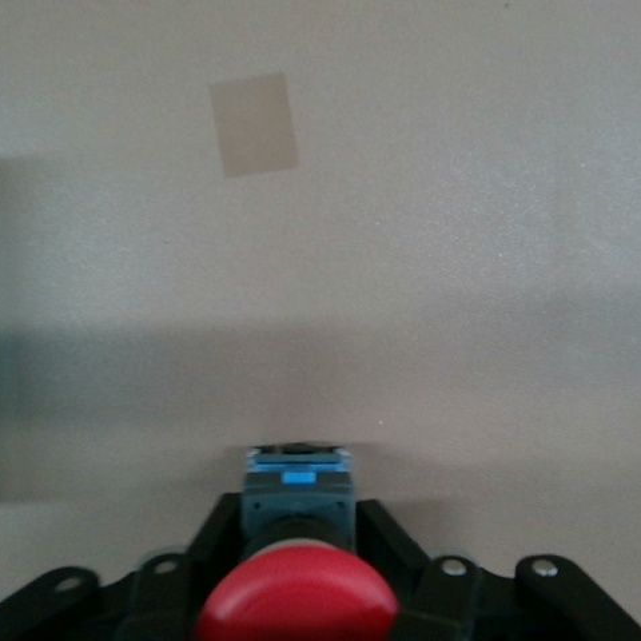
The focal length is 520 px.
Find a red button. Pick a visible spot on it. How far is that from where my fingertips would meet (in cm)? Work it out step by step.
Where the fingertips would meet: pixel (304, 522), depth: about 16.4 cm
Red button: pixel (307, 593), depth: about 9.8 cm
Forward = object depth - fingertip depth = 9.8 - 16.4 = -6.6 cm
Right of the fingertips: about 0.5 cm
Down from the fingertips: about -1.1 cm
Straight-line distance = sqrt(forward^2 + right^2 + down^2) = sqrt((-6.6)^2 + 0.5^2 + (-1.1)^2) = 6.7 cm
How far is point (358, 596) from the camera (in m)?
0.099
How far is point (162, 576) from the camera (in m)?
0.112
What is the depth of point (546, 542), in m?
0.170
